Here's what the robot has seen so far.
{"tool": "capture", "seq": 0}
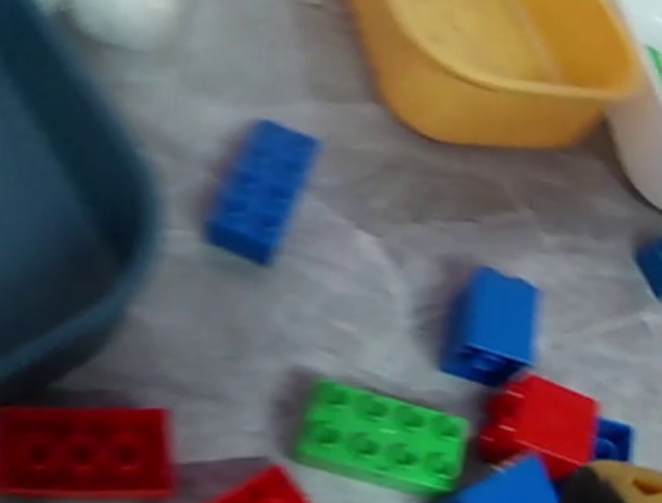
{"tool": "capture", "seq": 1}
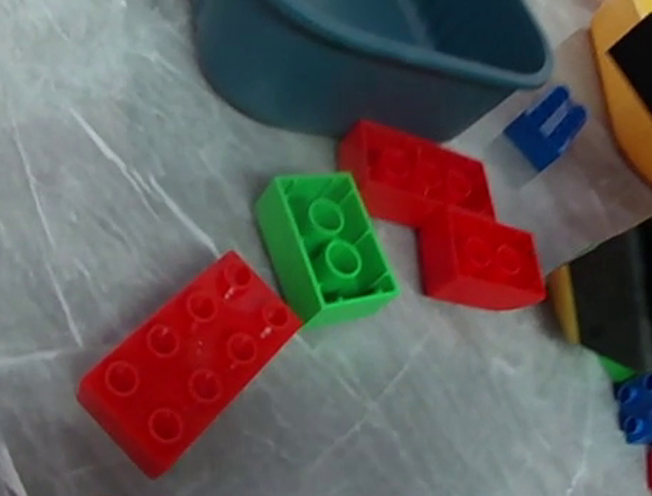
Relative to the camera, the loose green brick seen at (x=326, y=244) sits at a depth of 20.2 cm.
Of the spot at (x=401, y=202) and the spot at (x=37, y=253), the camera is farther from the spot at (x=401, y=202).
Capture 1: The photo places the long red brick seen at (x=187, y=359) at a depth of 16.0 cm.
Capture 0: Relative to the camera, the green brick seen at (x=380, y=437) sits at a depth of 25.0 cm.
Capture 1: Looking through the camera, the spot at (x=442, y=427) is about 20.9 cm away.
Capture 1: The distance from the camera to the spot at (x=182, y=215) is 20.2 cm.
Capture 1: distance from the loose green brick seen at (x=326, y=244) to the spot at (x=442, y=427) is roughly 7.8 cm
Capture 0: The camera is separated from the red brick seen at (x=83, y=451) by 21.8 cm.
